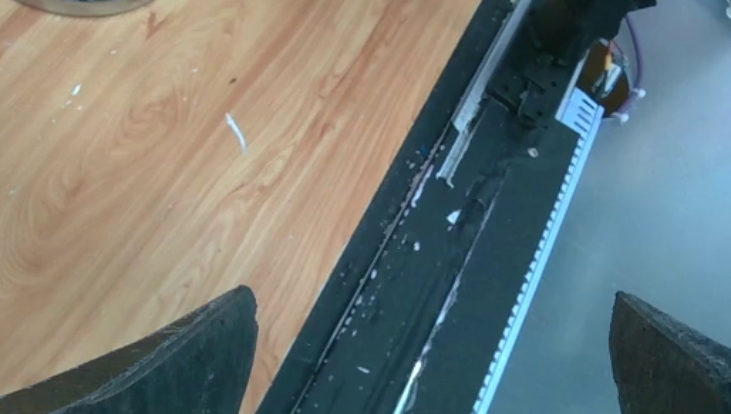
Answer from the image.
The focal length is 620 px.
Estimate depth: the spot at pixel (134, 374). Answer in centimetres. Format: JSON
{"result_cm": 9.4}
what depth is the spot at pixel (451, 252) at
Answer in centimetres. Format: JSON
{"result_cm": 49.1}
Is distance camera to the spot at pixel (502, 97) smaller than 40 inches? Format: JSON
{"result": true}
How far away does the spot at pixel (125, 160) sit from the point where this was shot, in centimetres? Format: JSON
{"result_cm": 43.5}
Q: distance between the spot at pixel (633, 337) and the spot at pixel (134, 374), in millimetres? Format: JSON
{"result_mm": 95}
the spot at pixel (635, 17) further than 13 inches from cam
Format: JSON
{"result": true}
